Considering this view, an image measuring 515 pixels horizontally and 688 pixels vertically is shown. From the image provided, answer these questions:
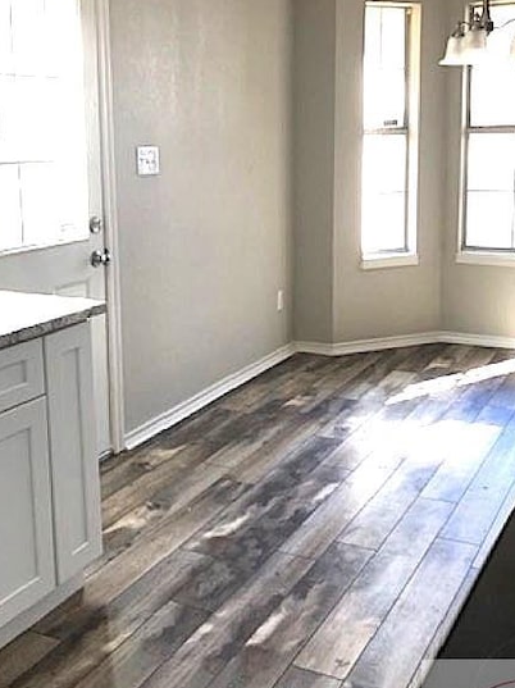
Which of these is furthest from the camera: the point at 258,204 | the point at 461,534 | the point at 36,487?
the point at 258,204

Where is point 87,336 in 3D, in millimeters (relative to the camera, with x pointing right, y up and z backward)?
(-510, 24, -2701)

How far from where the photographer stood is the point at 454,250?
602cm

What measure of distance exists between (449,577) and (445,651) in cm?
223

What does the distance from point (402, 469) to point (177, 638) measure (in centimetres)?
157

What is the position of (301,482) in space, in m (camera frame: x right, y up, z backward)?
(0.18, -0.57, -3.78)

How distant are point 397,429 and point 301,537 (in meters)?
1.28

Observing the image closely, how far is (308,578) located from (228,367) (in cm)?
219

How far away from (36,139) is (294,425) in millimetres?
1900

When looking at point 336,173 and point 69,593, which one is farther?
point 336,173

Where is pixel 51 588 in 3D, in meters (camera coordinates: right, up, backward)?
(-0.60, -0.71, -2.65)

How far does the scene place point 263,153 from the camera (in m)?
5.26

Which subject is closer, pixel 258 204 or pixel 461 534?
pixel 461 534

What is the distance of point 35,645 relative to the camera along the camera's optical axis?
102 inches

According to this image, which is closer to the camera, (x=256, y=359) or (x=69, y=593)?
(x=69, y=593)

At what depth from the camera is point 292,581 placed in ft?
9.76

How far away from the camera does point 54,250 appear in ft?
11.6

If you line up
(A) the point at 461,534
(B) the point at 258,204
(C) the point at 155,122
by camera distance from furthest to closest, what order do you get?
(B) the point at 258,204, (C) the point at 155,122, (A) the point at 461,534

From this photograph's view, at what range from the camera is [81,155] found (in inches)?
142

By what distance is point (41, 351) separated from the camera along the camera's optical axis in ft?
8.22

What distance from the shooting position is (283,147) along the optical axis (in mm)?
5529

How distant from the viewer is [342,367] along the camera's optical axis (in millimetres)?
5560

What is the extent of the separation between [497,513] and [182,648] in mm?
1459
